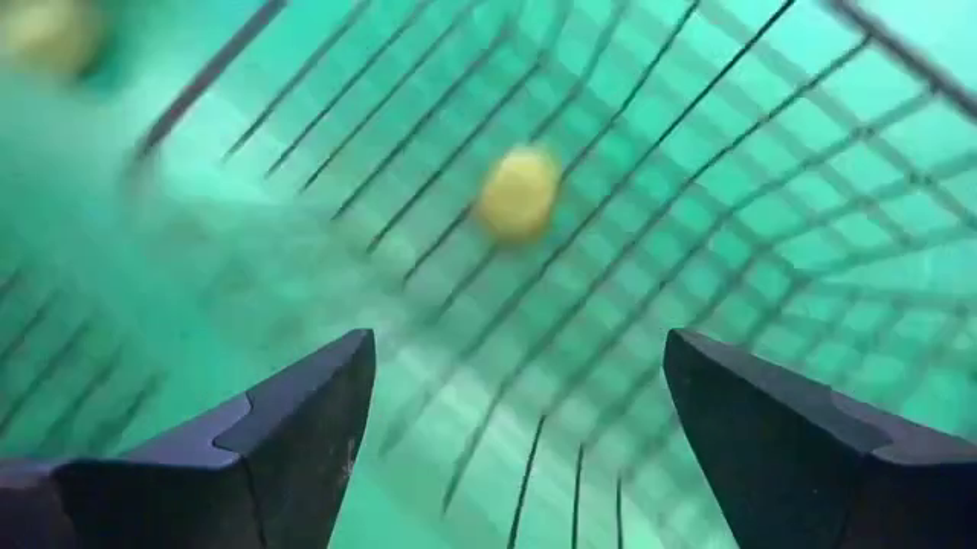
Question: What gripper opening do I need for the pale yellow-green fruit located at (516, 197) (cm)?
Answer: 3.9

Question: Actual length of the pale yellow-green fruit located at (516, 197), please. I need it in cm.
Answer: 5.7

